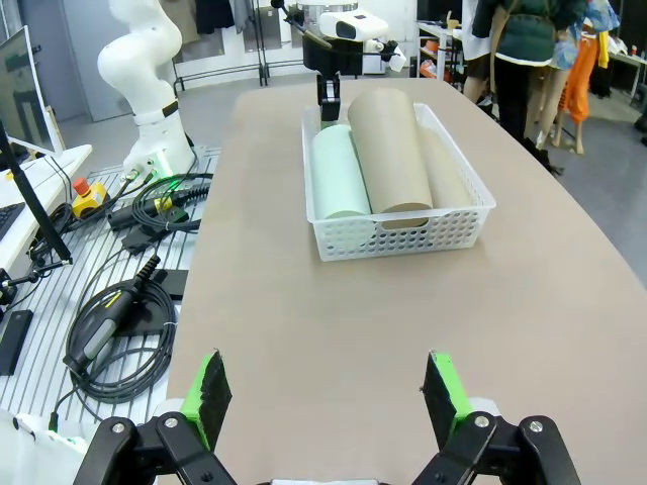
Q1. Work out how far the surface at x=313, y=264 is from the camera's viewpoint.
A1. Around 43.5 cm

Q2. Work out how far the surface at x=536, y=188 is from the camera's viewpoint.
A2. Around 53.3 cm

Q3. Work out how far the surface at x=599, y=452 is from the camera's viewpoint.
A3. Around 23.7 cm

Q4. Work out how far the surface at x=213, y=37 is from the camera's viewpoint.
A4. Around 327.0 cm

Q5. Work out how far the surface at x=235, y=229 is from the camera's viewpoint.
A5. Around 48.9 cm

